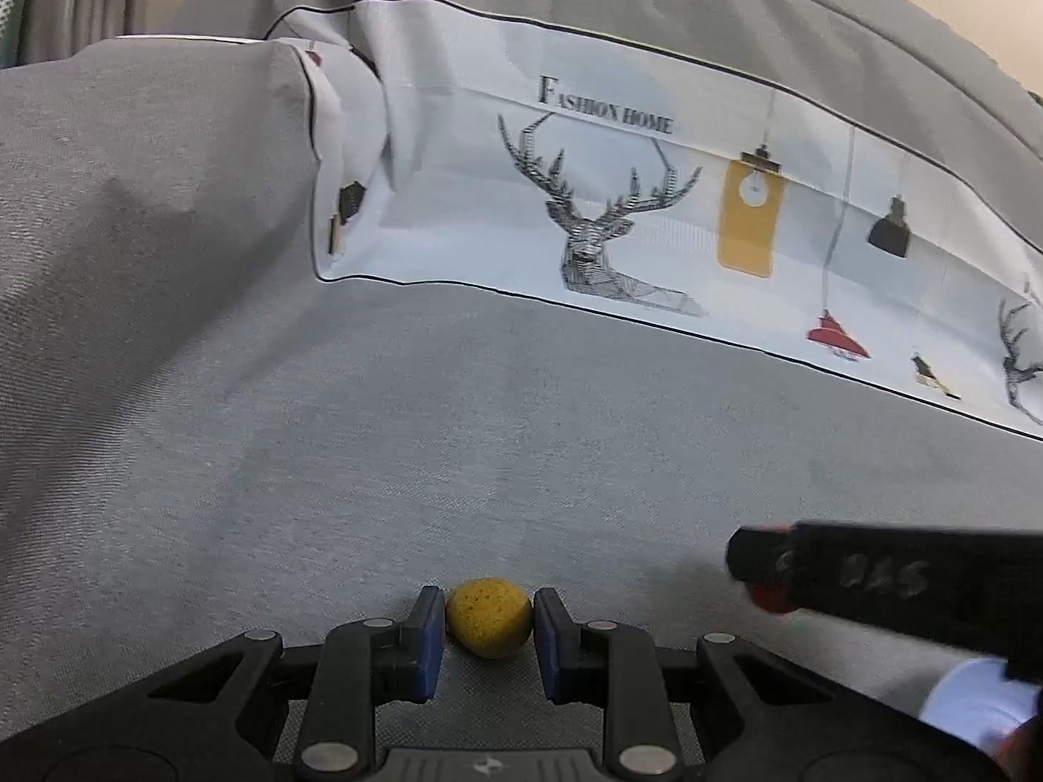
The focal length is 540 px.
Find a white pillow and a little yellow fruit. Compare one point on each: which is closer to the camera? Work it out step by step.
White pillow: at (654, 202), depth: about 43.7 cm
Little yellow fruit: at (490, 618), depth: about 14.2 cm
Compare the depths: 14.2 < 43.7
Closer: little yellow fruit
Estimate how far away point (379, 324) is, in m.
0.315
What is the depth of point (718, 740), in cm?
7.4
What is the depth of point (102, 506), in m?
0.166
